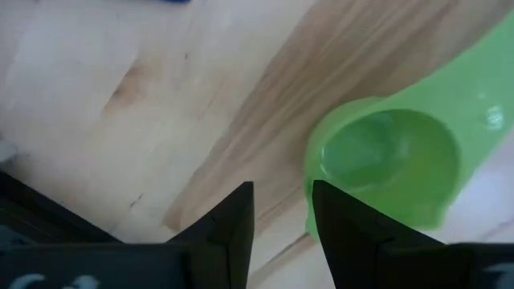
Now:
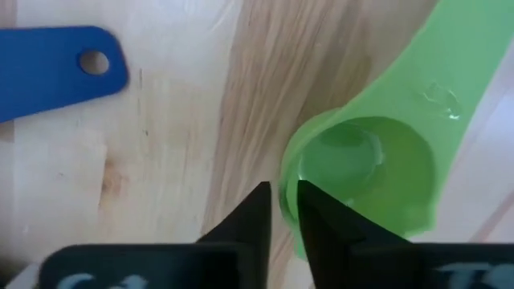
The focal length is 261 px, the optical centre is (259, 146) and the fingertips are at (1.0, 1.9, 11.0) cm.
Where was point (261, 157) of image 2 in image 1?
[284, 126]
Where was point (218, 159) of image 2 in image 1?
[242, 112]
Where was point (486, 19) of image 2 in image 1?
out of view
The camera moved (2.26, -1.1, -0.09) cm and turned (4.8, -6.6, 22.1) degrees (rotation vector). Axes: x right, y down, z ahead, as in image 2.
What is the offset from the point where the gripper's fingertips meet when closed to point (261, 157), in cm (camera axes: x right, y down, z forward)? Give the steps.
Same point in image 1: (284, 126)
Lens distortion: small
Without the rotation = (284, 126) rotated by (-4.8, 6.6, -22.1) degrees = (309, 133)
Shift in x = 309 - 261 = 48 px
Pixels from centre = 309 - 259 = 50 px
Depth = (focal length · move right - pixels from centre · move ahead) / shift = (261 · 2.26 - 50 · (-0.09)) / 48 = (589.86 - (-4.5)) / 48 = 594.36 / 48 = 12.4 cm
Right of the camera = (x - centre x) · depth / focal length = (261 - 259) · 12.4 / 261 = 0.1 cm
Down from the camera = (y - centre y) · depth / focal length = (157 - 146) · 12.4 / 261 = 0.5 cm
From the fingertips = (right, down, depth) - fingertips = (0.1, 0.5, 12.4) - (1.0, 1.9, 11.0) = (-0.9, -1.4, 1.4) cm
Between the fingers? no
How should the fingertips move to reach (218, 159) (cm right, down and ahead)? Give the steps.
Same point in image 1: (242, 112)
Lens distortion: small
Without the rotation = (242, 112) rotated by (-4.8, 6.6, -22.1) degrees = (264, 137)
Shift in x = 264 - 218 = 46 px
Pixels from centre = 264 - 259 = 5 px
Depth = (focal length · move right - pixels from centre · move ahead) / shift = (261 · 2.26 - 5 · (-0.09)) / 46 = (589.86 - (-0.45)) / 46 = 590.31 / 46 = 12.8 cm
Right of the camera = (x - centre x) · depth / focal length = (218 - 259) · 12.8 / 261 = -2.0 cm
Down from the camera = (y - centre y) · depth / focal length = (159 - 146) · 12.8 / 261 = 0.6 cm
From the fingertips = (right, down, depth) - fingertips = (-2.0, 0.6, 12.8) - (1.0, 1.9, 11.0) = (-3.0, -1.3, 1.8) cm
Between the fingers? no
